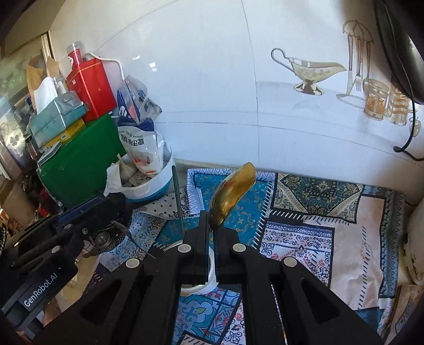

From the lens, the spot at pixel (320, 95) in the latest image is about 21.2 cm away.
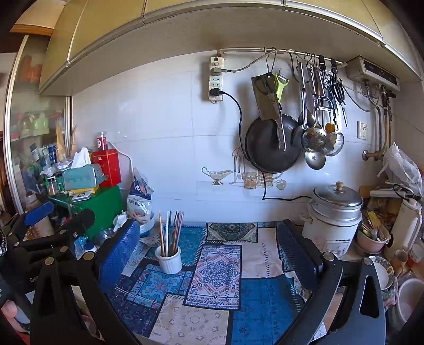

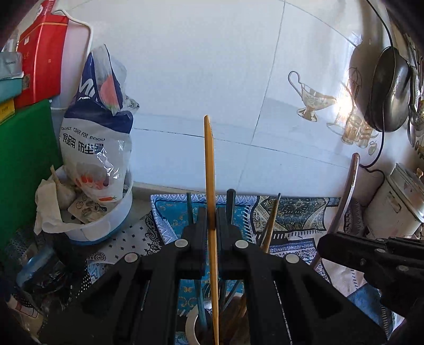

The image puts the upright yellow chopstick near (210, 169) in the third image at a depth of 13.2 cm.
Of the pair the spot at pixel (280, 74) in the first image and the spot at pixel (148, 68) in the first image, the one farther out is the spot at pixel (148, 68) in the first image.
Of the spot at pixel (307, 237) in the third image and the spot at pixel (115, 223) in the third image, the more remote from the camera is the spot at pixel (307, 237) in the third image.
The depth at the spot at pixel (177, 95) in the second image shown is 65.0 cm.
